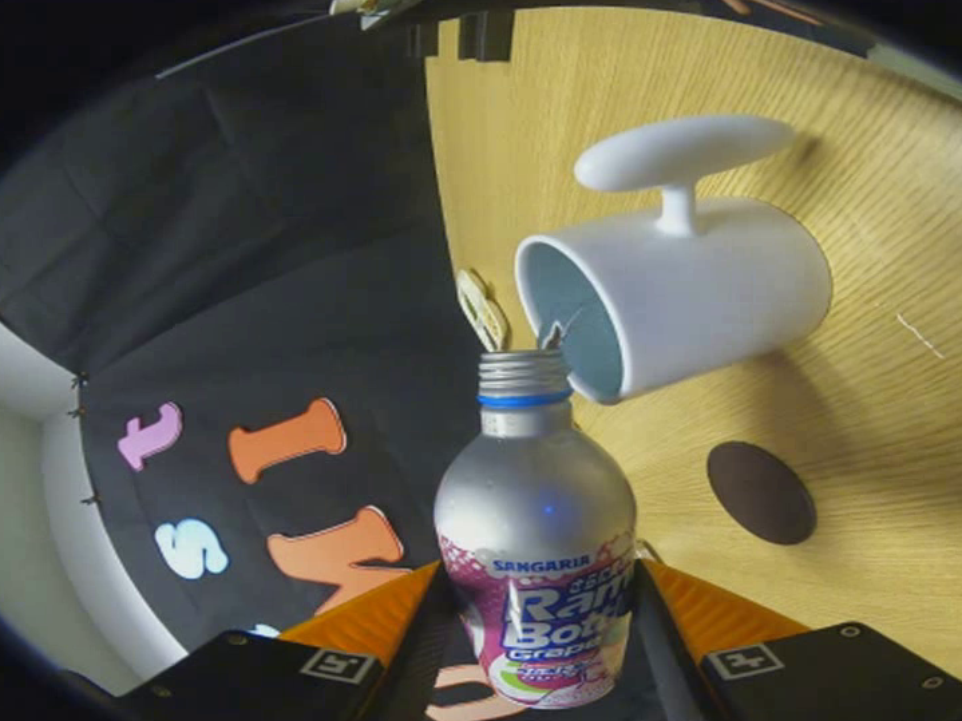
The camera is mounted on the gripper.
**Question:** To push the bottle @ (x=533, y=500) away from the white cup, which side of the bottle @ (x=533, y=500) does my hand go on, left or right, from the camera's view?
**Answer:** Right.

**Question:** Ranking the objects by how close they appear to the image's bottom edge, closest first, does the white cup rank above the bottle @ (x=533, y=500)?
**Answer:** No.

**Question:** Reading the picture upward from its lower edge, which comes last, the white cup or the bottle @ (x=533, y=500)?
**Answer:** The white cup.

**Question:** Moving a pointer leftward across the image, is the white cup reached after the bottle @ (x=533, y=500)?
**Answer:** No.

